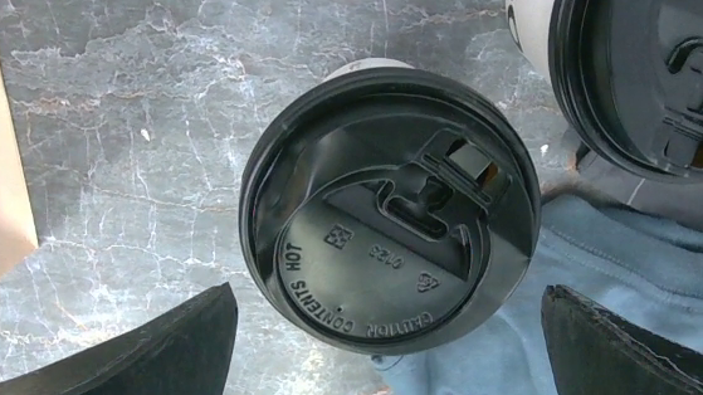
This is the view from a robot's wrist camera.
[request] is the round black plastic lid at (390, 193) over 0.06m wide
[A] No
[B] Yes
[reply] B
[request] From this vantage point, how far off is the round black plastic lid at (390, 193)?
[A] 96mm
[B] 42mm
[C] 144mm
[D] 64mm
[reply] C
